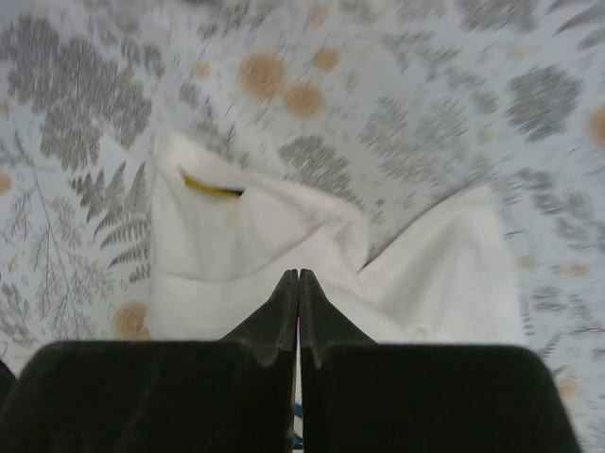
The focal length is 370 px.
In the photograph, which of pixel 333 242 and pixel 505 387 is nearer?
pixel 505 387

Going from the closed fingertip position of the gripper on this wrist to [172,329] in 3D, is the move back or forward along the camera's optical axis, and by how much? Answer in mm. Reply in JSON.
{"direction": "forward", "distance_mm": 96}

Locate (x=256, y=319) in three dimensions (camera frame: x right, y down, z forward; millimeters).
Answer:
(-12, 22, 93)

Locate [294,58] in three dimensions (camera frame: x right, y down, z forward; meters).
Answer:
(-0.007, -0.144, 0.309)

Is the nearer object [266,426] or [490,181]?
[266,426]

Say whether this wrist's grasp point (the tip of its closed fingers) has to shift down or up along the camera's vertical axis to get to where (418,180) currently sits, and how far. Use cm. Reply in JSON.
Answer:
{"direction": "up", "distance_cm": 6.0}

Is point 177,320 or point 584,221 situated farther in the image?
point 584,221

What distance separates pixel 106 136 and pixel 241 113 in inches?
4.69

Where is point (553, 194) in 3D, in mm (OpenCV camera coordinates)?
(204, -29, 299)

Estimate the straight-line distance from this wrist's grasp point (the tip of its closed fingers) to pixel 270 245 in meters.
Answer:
0.097

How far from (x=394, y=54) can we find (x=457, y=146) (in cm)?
9.2

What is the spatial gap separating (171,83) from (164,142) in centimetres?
7.7

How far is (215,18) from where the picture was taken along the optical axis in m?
0.312

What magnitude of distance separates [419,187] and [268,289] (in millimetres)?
156

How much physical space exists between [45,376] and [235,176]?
240 mm

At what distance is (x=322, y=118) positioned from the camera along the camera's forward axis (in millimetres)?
308

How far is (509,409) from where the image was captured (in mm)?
30

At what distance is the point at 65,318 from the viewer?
32.0 cm

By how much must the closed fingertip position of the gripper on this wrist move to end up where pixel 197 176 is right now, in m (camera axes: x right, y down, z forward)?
(-0.071, -0.057, 0.104)

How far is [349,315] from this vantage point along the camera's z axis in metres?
0.254

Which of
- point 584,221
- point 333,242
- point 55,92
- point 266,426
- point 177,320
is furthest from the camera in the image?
point 55,92

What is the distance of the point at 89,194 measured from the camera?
31.9 cm

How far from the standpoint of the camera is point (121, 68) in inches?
12.46

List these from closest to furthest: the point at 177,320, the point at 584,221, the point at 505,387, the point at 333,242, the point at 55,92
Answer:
the point at 505,387
the point at 177,320
the point at 333,242
the point at 584,221
the point at 55,92

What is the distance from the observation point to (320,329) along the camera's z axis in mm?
85

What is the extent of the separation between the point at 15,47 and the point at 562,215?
0.486 meters

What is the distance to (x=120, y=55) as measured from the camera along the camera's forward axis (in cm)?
31.6
